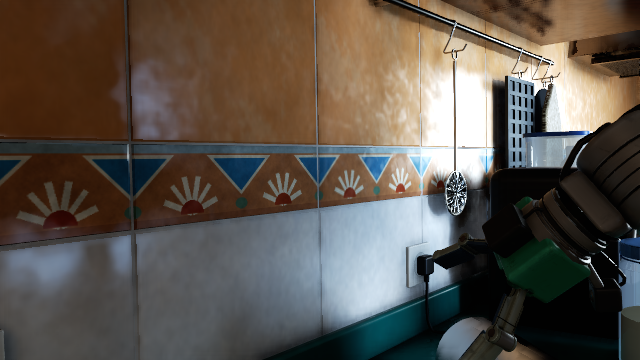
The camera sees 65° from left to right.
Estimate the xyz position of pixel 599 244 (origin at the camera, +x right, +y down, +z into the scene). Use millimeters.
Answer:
(227, 52, 406)

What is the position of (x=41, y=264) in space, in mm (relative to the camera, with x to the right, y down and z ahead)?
(-286, 87, 513)

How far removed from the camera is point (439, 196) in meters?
1.116

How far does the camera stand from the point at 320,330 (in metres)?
0.831

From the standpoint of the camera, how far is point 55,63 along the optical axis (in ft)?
1.710

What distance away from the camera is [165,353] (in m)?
0.618

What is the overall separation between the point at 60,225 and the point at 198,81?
24.4cm

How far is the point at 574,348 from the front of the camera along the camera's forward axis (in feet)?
3.058

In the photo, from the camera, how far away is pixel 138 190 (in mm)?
590

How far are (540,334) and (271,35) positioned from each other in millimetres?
786

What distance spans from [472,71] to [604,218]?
90.3cm

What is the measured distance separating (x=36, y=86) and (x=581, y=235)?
0.529m

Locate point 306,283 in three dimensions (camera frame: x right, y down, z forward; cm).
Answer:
(-2.2, 16.6, 80.3)

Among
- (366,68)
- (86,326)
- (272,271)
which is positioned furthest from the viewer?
(366,68)

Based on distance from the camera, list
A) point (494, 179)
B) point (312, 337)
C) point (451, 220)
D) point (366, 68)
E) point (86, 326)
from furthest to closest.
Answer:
1. point (451, 220)
2. point (494, 179)
3. point (366, 68)
4. point (312, 337)
5. point (86, 326)

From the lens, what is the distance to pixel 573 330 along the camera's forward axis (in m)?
1.005

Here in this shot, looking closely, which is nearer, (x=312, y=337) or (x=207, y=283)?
(x=207, y=283)

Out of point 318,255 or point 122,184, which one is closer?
point 122,184

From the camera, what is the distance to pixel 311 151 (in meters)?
0.808

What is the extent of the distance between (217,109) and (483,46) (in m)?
0.856

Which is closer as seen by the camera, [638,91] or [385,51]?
[385,51]

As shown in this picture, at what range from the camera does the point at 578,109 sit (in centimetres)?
188.6

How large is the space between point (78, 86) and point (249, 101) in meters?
0.237
